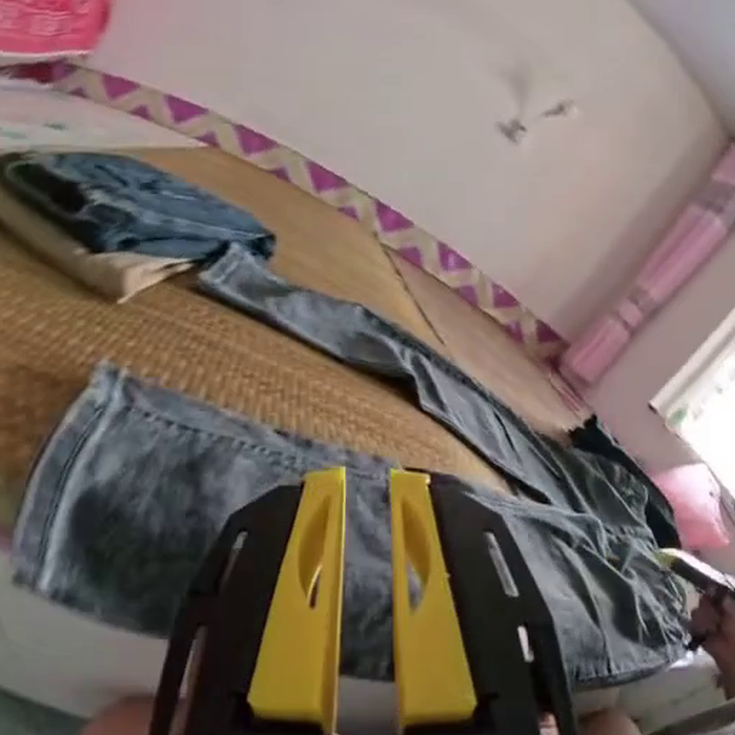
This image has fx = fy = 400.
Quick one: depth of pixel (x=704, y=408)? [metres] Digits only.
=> 2.03
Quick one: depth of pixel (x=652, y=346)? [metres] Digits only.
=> 2.42
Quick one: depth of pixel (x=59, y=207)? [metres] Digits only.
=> 0.39
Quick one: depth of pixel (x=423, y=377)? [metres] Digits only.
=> 0.73
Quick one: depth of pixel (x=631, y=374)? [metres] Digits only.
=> 2.47
